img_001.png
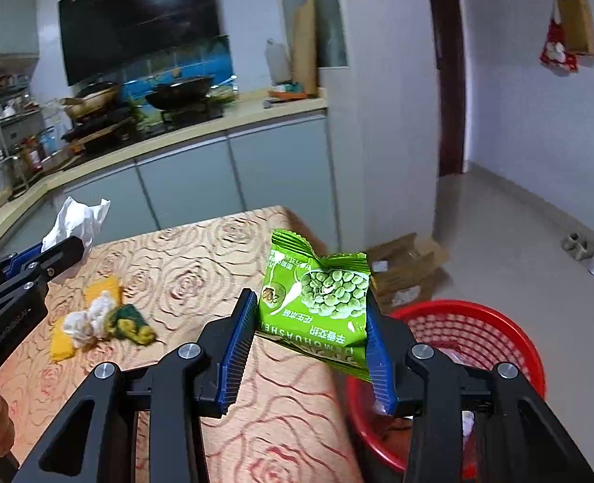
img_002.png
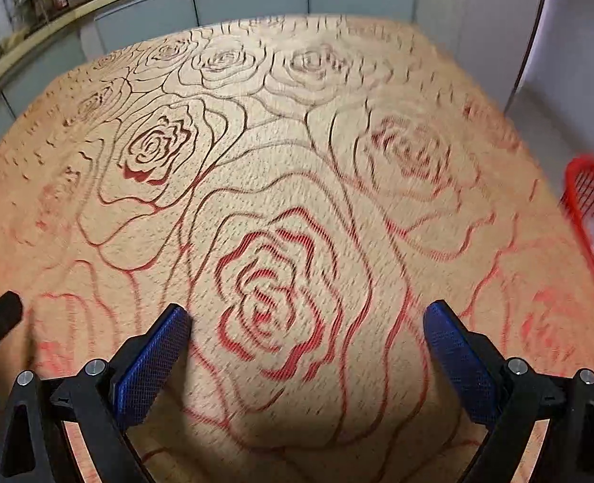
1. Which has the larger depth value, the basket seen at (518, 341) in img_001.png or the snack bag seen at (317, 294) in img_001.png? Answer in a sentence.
Measured from the camera, the farther of the basket seen at (518, 341) in img_001.png and the snack bag seen at (317, 294) in img_001.png is the basket.
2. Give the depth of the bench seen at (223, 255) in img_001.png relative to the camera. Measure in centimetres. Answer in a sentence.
Measured from the camera, the bench seen at (223, 255) in img_001.png is 44.6 cm away.
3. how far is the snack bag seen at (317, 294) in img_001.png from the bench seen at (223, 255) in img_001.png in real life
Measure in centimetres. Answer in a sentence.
Going straight from the bench seen at (223, 255) in img_001.png to the snack bag seen at (317, 294) in img_001.png covers 35.6 cm.
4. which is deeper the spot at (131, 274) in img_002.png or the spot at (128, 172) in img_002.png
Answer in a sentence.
Of the spot at (131, 274) in img_002.png and the spot at (128, 172) in img_002.png, the more distant from the viewpoint is the spot at (128, 172) in img_002.png.
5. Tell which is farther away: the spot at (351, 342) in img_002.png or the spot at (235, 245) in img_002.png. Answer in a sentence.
Measured from the camera, the farther of the spot at (351, 342) in img_002.png and the spot at (235, 245) in img_002.png is the spot at (235, 245) in img_002.png.
